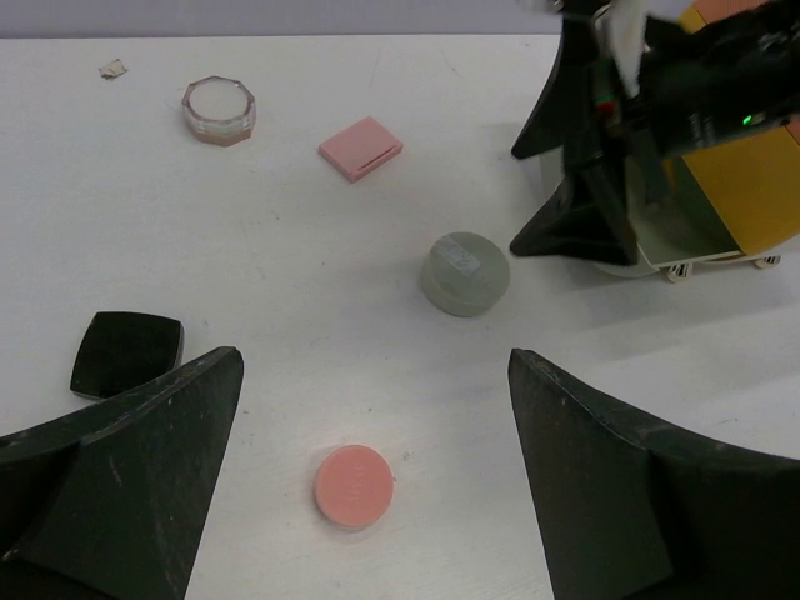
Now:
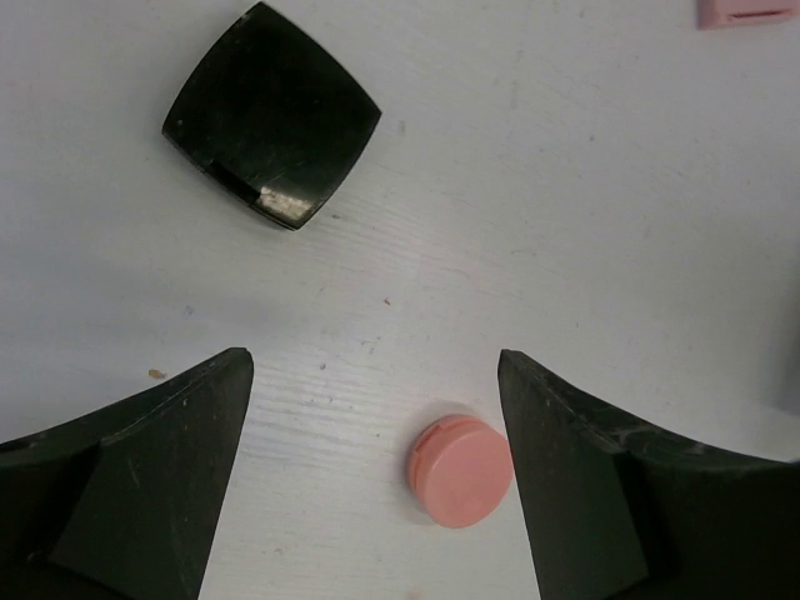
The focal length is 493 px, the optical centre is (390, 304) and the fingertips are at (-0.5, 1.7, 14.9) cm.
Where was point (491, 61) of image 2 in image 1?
[239, 265]
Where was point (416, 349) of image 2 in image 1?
[281, 428]
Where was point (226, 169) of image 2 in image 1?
[109, 390]
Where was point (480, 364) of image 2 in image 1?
[333, 416]
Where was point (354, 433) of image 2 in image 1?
[267, 500]
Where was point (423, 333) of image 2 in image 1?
[279, 417]
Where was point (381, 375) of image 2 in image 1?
[266, 456]
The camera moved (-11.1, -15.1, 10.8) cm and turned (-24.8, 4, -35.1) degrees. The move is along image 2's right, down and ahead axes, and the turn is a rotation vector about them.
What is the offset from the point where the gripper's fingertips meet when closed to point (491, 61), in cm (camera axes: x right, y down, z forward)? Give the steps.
Same point in image 1: (239, 265)
Lens distortion: small
Corrected for the turn = (239, 265) rotated by (24.8, -4, 35.1) degrees = (304, -79)
Parallax in x = 304 − 491 = -187 px
Pixels from centre = 304 − 390 = -86 px
Depth = (focal length × move right − pixels from centre × move ahead) ÷ parallax = (493 × (-11.1) − (-86) × 10.8) ÷ (-187) = (-5472.3 − (-928.8)) ÷ (-187) = -4543.5 ÷ (-187) = 24.3 cm
Right of the camera = (x − centre x) × depth ÷ focal length = (491 − 390) × 24.3 ÷ 493 = 5.0 cm
Down from the camera = (y − centre y) × depth ÷ focal length = (61 − 304) × 24.3 ÷ 493 = -12.0 cm
Offset = (right, down, depth) − fingertips = (5.0, -12.0, 24.3) − (-0.5, 1.7, 14.9) = (5.5, -13.7, 9.4) cm
Would the fingertips close on that exact spot? no
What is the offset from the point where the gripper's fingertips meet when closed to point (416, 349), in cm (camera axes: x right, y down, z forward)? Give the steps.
Same point in image 1: (281, 428)
Lens distortion: small
Corrected for the turn = (281, 428) rotated by (24.8, -4, 35.1) degrees = (256, 125)
Parallax in y = 125 − 349 = -224 px
Pixels from centre = 125 − 304 = -179 px
Depth = (focal length × move down − pixels from centre × move ahead) ÷ parallax = (493 × (-15.1) − (-179) × 10.8) ÷ (-224) = (-7444.3 − (-1933.2)) ÷ (-224) = -5511.1 ÷ (-224) = 24.6 cm
Right of the camera = (x − centre x) × depth ÷ focal length = (416 − 390) × 24.6 ÷ 493 = 1.3 cm
Down from the camera = (y − centre y) × depth ÷ focal length = (349 − 304) × 24.6 ÷ 493 = 2.2 cm
Offset = (right, down, depth) − fingertips = (1.3, 2.2, 24.6) − (-0.5, 1.7, 14.9) = (1.8, 0.5, 9.7) cm
Would the fingertips close on that exact spot? no
